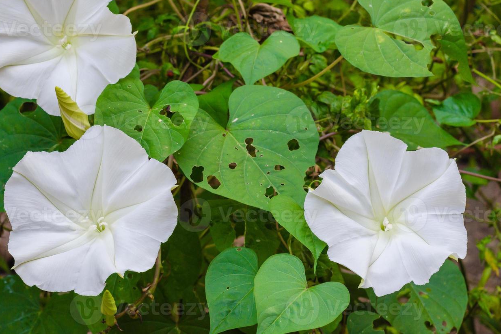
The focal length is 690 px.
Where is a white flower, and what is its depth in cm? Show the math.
Location: (88, 212)
Opposite edges: (11, 254), (169, 168)
Size in the image = √((169 - 11)² + (254 - 168)²) = 180 px
Actual size ≈ 10.8 cm
Distance from the camera = focal length · actual size / size in the image = 690 · 10.8 / 180 = 41.4 cm
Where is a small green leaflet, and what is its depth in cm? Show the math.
Location: (253, 147)
Opposite edges: (182, 170), (316, 127)
Size in the image = √((316 - 182)² + (170 - 127)²) = 141 px
Actual size ≈ 9.3 cm
Distance from the camera = focal length · actual size / size in the image = 690 · 9.3 / 141 = 45.5 cm
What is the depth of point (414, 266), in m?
0.406
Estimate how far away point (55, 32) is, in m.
0.469
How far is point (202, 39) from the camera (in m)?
0.545
